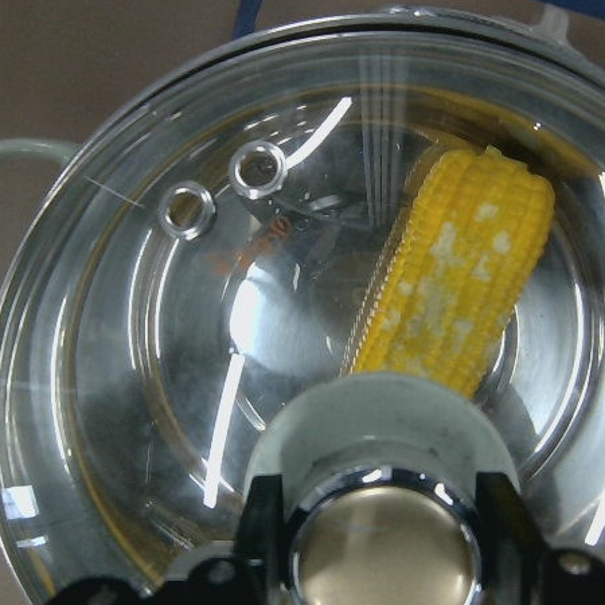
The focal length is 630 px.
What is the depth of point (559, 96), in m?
0.18
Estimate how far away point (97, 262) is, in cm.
20.9
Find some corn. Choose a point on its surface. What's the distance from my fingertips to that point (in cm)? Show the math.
Where the fingertips would meet: pixel (378, 507), depth ≈ 16.0 cm
Corn: pixel (477, 225), depth ≈ 21.6 cm
Ahead = object depth − fingertip depth = 21.6 − 16.0 = 5.6 cm
Right of the fingertips ≈ 3.9 cm
Down from the fingertips ≈ -7.7 cm
Distance = √(ahead² + right² + down²) = √(5.6² + 3.9² + (-7.7)²) = 10.3 cm
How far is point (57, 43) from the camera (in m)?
0.30
